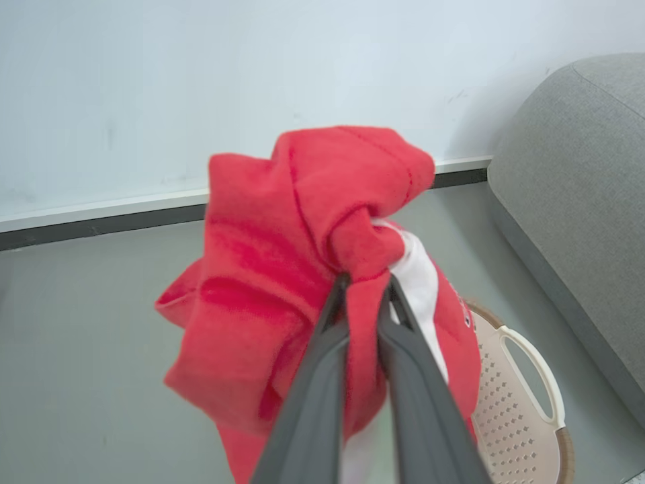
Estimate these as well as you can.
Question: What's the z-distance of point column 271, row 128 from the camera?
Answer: About 57.1cm

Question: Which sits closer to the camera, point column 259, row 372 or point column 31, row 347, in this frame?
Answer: Point column 259, row 372

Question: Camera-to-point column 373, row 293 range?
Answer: About 8.8cm

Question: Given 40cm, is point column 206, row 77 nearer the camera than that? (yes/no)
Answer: No

